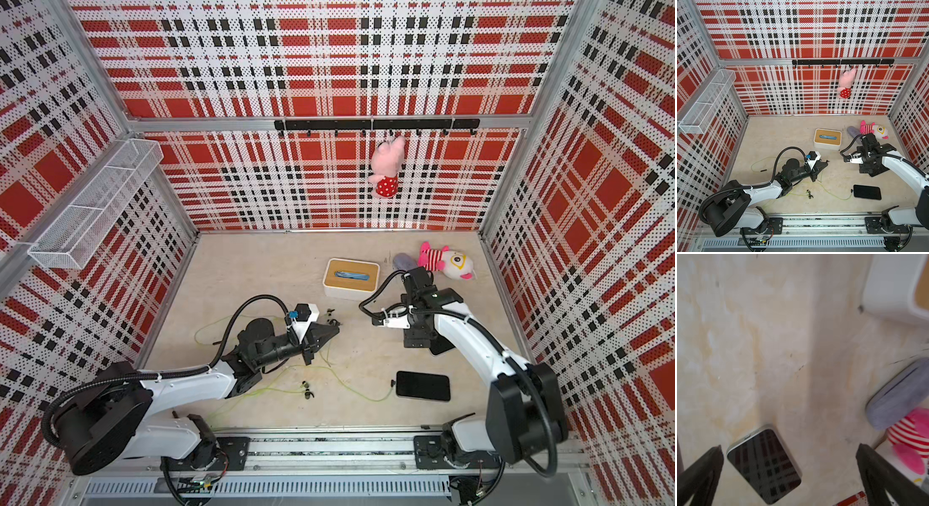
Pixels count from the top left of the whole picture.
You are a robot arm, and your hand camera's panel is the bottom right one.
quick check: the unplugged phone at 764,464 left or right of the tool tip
left
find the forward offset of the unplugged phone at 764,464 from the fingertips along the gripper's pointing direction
0.077 m
